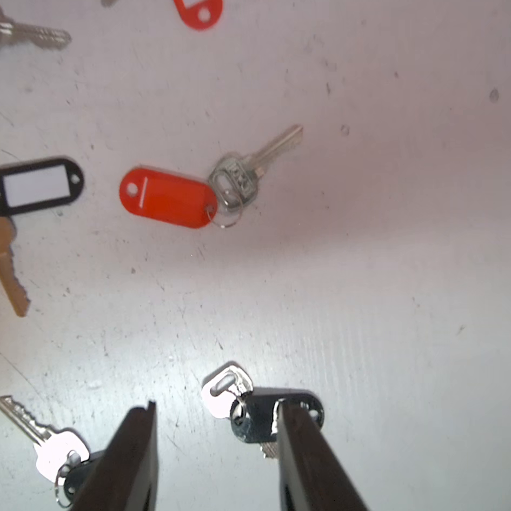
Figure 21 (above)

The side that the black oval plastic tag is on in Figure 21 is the left.
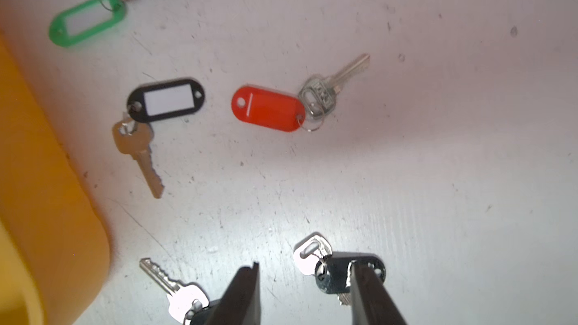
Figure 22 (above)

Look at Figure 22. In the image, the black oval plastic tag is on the left.
